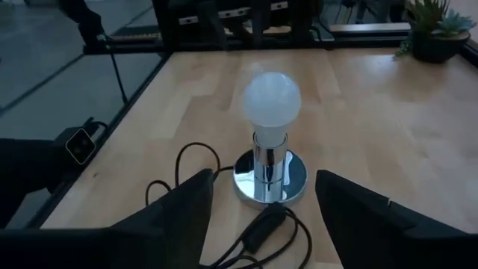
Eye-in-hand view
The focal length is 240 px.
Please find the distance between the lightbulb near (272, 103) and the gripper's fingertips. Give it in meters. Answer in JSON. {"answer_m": 0.128}
